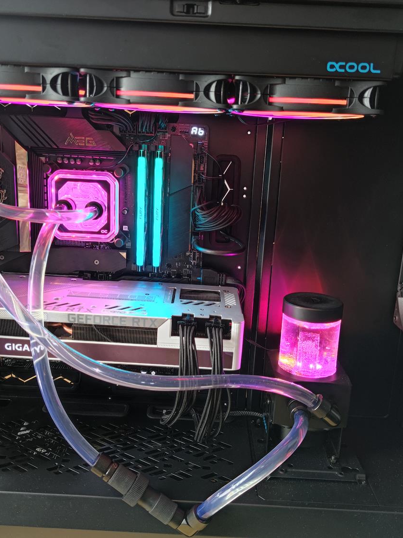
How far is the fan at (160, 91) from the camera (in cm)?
44.9
